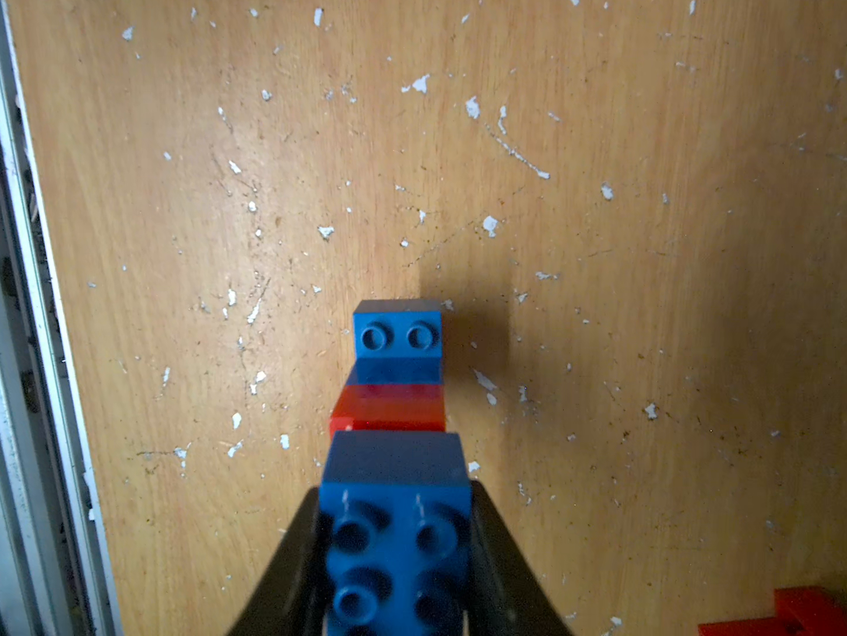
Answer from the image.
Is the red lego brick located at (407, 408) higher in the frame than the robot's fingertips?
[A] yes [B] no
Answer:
[A]
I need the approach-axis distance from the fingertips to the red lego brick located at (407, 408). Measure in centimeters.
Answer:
1.9 cm
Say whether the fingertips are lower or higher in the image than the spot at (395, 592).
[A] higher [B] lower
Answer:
[A]
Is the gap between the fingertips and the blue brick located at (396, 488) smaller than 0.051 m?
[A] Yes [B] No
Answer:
[A]
